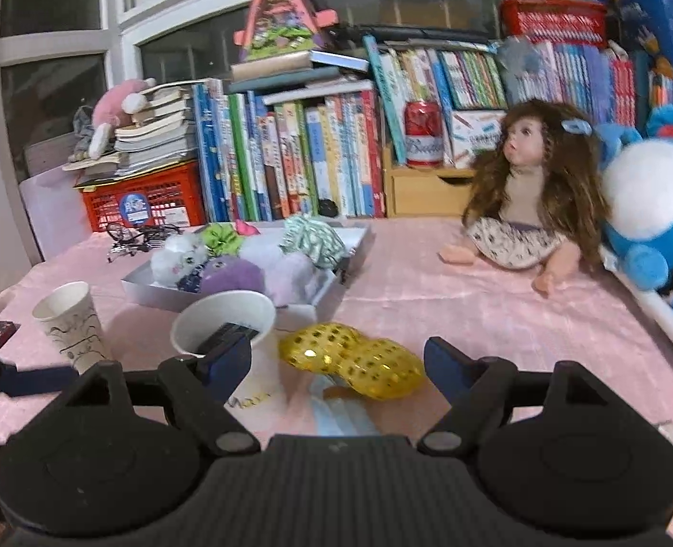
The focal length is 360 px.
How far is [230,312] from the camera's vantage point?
0.862ft

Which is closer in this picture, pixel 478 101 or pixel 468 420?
pixel 468 420

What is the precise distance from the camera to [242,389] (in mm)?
223

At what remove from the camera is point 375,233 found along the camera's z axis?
1.860 feet

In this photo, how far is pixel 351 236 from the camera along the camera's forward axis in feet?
1.730

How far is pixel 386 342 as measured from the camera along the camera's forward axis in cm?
25.9

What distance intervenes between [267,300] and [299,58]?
1.694ft

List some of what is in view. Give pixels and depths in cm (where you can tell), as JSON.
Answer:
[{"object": "doll", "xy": [531, 188], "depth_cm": 39.3}, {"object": "blue face mask", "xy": [340, 413], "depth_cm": 25.0}, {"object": "shallow grey box", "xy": [146, 288], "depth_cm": 41.0}, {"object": "blue plush", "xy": [665, 222]}, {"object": "yellow sequined peanut-shaped soft toy", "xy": [354, 360], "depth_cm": 24.8}, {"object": "wooden drawer", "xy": [426, 191], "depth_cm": 58.4}]

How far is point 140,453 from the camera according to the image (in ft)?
0.163

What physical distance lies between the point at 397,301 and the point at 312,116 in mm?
404

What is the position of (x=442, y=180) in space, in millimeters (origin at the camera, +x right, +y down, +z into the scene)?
(179, -156, 569)

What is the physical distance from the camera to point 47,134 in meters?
0.610

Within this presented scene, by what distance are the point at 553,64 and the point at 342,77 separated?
37.4 cm

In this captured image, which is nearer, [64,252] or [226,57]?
[64,252]

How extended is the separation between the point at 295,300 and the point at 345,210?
0.365 meters

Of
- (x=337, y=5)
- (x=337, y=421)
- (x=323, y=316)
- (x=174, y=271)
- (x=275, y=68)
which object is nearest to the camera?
(x=337, y=421)

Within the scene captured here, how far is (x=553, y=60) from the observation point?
1.445 ft

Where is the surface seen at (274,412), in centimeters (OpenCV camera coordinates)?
(-4.7, 10.5, 25.1)
